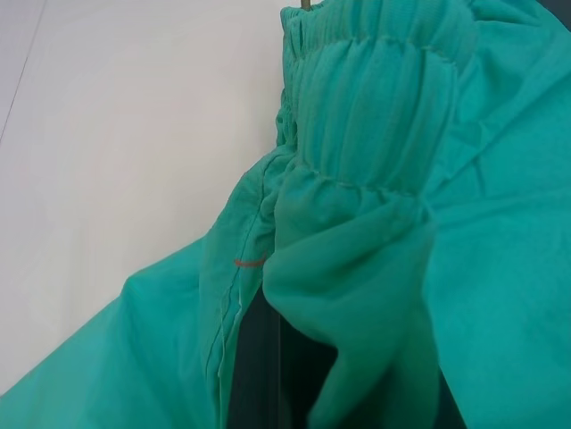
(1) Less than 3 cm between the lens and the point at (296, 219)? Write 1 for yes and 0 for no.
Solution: 0
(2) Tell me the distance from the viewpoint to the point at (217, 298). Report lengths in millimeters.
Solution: Around 97 mm.
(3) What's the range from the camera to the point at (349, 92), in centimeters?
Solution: Around 6.4 cm.
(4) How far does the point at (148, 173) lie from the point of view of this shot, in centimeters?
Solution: Around 21.8 cm.
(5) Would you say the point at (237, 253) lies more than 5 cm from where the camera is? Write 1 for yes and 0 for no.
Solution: 1
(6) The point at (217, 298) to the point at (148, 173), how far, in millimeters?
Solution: Around 147 mm.
